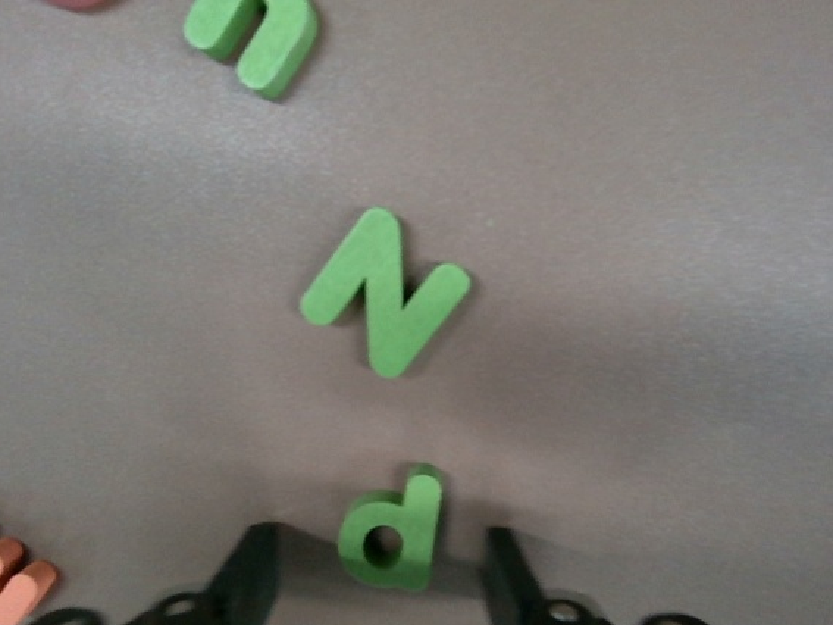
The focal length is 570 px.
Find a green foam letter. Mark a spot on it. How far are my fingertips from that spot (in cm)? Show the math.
Where the fingertips would meet: at (378, 574), depth: about 16.4 cm
Green foam letter: at (412, 513), depth: about 14.2 cm
Forward = object depth - fingertip depth = 14.2 - 16.4 = -2.2 cm
Right of the fingertips: about 1.0 cm
Down from the fingertips: about -2.4 cm
Total distance = sqrt(forward^2 + right^2 + down^2) = sqrt((-2.2)^2 + 1.0^2 + (-2.4)^2) = 3.4 cm
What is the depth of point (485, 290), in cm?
13.8
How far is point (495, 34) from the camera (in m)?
0.13
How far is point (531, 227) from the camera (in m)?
0.14
